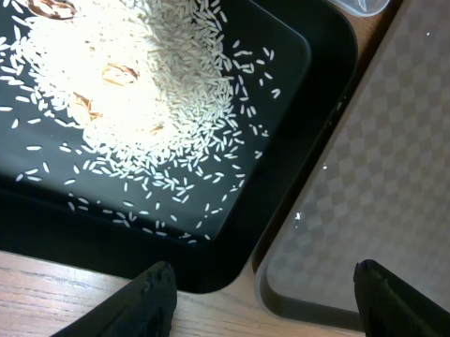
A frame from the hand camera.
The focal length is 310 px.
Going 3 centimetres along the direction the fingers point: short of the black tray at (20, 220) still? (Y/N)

Y.

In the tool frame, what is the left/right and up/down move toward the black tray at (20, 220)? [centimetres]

Left by 13.7 centimetres, down by 2.9 centimetres.

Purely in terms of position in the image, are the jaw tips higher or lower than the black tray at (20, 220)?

Lower.

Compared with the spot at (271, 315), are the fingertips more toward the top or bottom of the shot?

Top.

